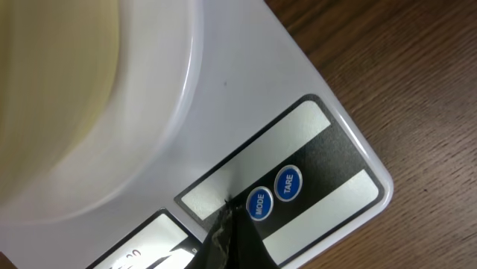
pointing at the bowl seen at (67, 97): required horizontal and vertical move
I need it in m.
0.057 m to the left / 0.048 m up

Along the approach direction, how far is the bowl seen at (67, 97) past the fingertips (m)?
0.007 m

